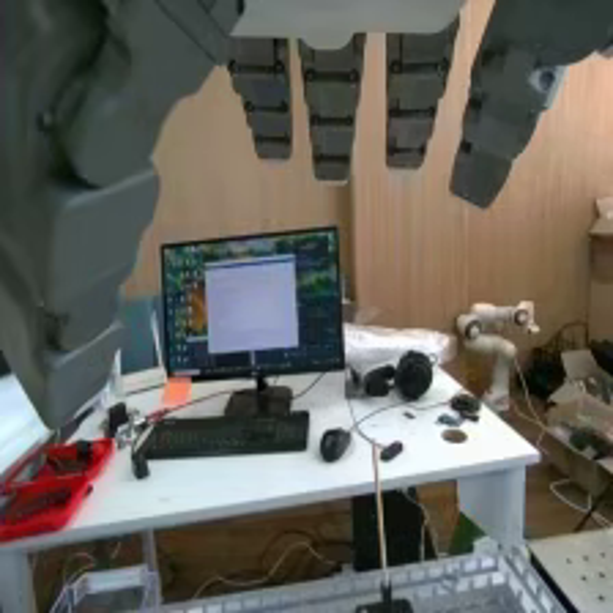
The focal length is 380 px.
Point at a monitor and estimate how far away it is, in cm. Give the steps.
Position in the image: (253, 305)
Edges: (166, 326), (341, 316)
Size in pixels = sqrt((341 - 166)^2 + (326 - 316)^2) = 175 px
Real size ≈ 52.5 cm
Distance = focal length * real size / size in pixels = 380 * 52.5 / 175 = 114.0 cm
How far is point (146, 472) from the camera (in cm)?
87.0
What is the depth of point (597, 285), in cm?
296.5
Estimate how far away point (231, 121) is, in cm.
273.0
